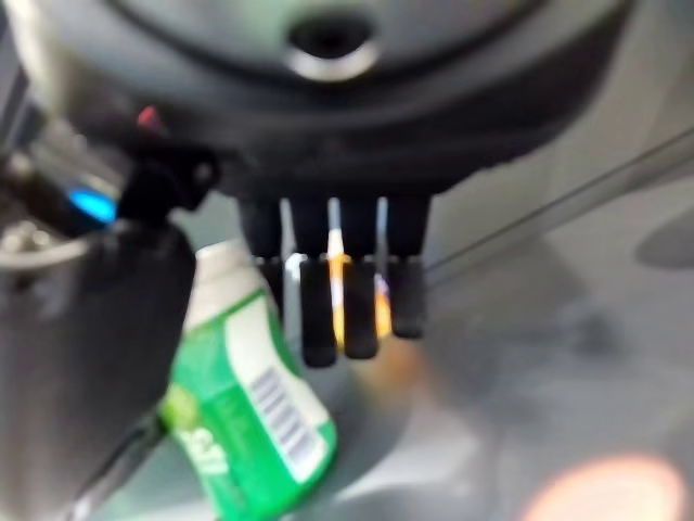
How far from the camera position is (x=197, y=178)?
6.8cm

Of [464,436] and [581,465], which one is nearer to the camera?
[581,465]

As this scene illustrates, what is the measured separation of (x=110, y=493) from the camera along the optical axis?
0.09 m

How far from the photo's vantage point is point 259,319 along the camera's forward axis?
4.15 inches

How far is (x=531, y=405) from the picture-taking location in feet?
0.30

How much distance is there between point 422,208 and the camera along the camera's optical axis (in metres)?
0.11

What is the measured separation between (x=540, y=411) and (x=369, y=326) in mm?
54

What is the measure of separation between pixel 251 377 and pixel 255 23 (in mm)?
90

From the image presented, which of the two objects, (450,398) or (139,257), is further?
(450,398)

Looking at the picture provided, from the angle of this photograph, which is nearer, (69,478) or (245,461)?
(69,478)

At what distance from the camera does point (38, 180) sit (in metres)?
0.06

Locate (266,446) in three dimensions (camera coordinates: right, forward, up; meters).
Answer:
(-0.025, 0.103, -0.055)

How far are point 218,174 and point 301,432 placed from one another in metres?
0.09

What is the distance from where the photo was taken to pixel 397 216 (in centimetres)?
10.8

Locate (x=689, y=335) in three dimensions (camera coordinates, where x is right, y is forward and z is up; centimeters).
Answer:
(8.5, 8.0, -1.6)

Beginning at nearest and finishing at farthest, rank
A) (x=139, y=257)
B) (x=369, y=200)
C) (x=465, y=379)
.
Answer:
(x=139, y=257) < (x=369, y=200) < (x=465, y=379)

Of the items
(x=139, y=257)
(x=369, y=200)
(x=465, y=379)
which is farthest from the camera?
(x=465, y=379)

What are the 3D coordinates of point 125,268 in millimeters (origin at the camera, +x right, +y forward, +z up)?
(-43, 64, 1)

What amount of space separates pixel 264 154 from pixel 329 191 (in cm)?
2.0

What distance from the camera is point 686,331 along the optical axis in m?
0.08

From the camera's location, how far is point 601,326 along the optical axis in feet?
0.36

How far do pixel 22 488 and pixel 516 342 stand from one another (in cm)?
15.7

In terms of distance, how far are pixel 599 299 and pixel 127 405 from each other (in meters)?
0.16
